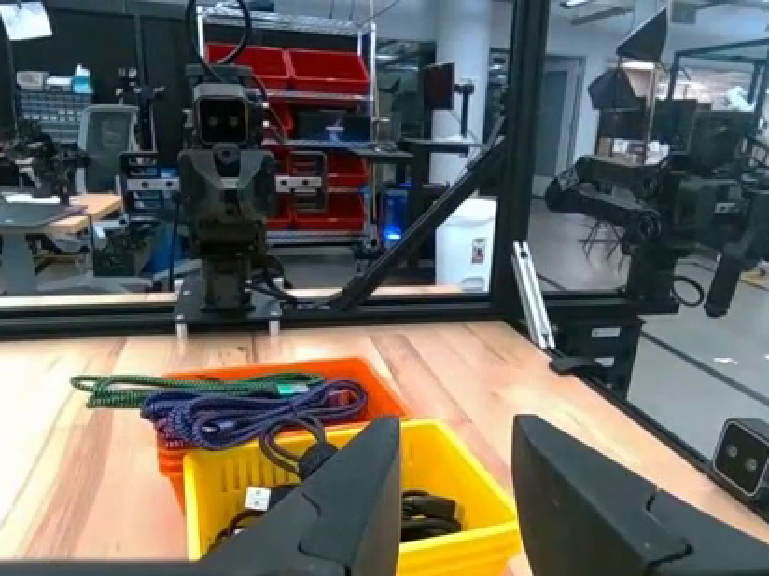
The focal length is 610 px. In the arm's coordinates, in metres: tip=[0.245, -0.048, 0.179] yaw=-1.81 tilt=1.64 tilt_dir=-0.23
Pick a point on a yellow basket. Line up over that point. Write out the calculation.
Yellow basket: at (448, 565)
Spot straight below the gripper: below the picture
Gap right in the picture ≈ 0.015 m
Gap up in the picture ≈ 0.134 m
Picture right, in the arm's axes = (cos(yaw), sin(yaw)) = (cos(-1.81), sin(-1.81)) = (-0.237, -0.972)
Picture up, in the arm's axes = (-sin(yaw), cos(yaw)) = (0.972, -0.237)
Move = gap right × picture right + gap up × picture up = 0.015 × (-0.237, -0.972) + 0.134 × (0.972, -0.237) = (0.127, -0.046) m
Target = tip + move = (0.245, -0.048) + (0.127, -0.046) = (0.372, -0.094) m
Distance to move = √(0.127² + (-0.046)²) = 0.135 m
Lined up already (within 0.02 m)? 0.135 ≥ 0.02, so no
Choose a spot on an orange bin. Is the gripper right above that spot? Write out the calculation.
Orange bin: at (366, 375)
Spot straight below the gripper: below the picture
Gap right in the picture ≈ -0.037 m
Gap up in the picture ≈ 0.337 m
Picture right, in the arm's axes = (cos(yaw), sin(yaw)) = (cos(-1.81), sin(-1.81)) = (-0.237, -0.972)
Picture up, in the arm's axes = (-sin(yaw), cos(yaw)) = (0.972, -0.237)
Move = gap right × picture right + gap up × picture up = -0.037 × (-0.237, -0.972) + 0.337 × (0.972, -0.237) = (0.336, -0.044) m
Target = tip + move = (0.245, -0.048) + (0.336, -0.044) = (0.581, -0.092) m
Distance to move = √(0.336² + (-0.044)²) = 0.339 m
Lined up (within 0.02 m)? 0.339 ≥ 0.02, so no
